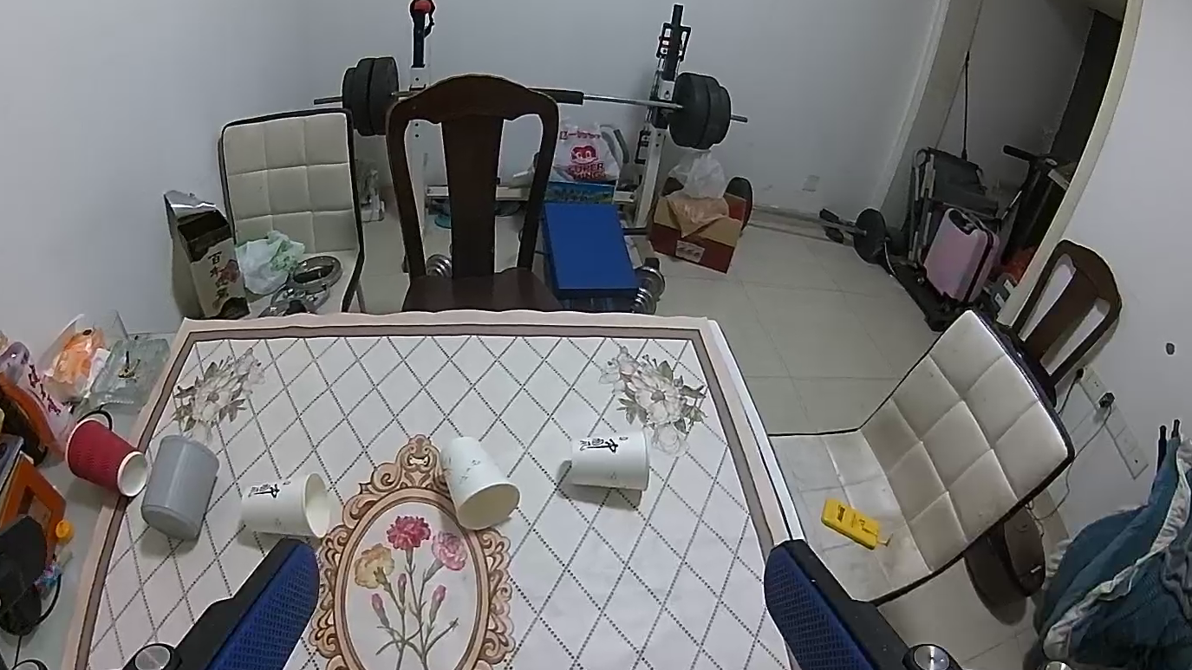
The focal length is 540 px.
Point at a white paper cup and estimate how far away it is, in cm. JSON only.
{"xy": [485, 499], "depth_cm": 55.5}
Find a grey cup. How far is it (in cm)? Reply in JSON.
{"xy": [186, 468], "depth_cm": 52.0}
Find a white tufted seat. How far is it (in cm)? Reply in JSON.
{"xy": [967, 441], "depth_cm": 81.0}
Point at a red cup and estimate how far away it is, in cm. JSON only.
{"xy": [100, 457], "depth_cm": 51.2}
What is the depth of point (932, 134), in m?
2.13
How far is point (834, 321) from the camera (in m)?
2.10
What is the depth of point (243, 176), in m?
1.26
